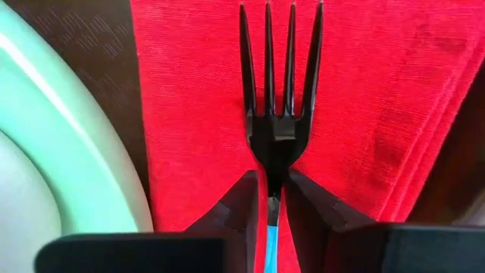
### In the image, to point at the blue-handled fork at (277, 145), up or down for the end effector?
In the wrist camera frame, the gripper points at the blue-handled fork at (277, 145) by going up.

